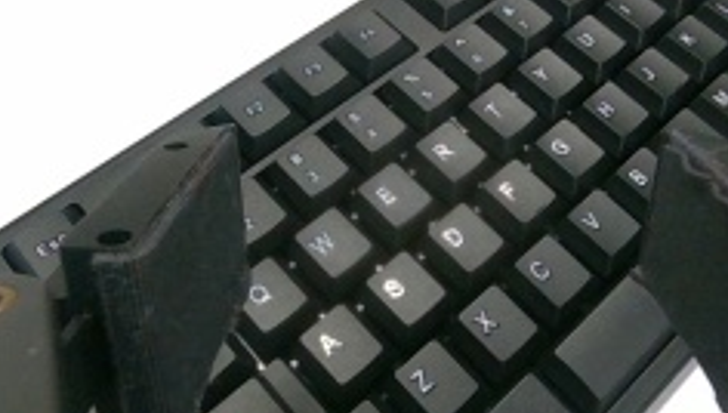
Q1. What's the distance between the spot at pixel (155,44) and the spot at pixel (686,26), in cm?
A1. 15.5 centimetres.

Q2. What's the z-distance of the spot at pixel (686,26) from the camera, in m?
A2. 0.187 metres.

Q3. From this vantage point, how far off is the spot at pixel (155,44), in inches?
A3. 8.2 inches.

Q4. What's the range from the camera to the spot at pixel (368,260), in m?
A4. 0.151 metres.

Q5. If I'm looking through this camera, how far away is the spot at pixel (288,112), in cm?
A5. 16.9 centimetres.

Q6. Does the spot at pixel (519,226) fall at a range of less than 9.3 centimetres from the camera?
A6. No.

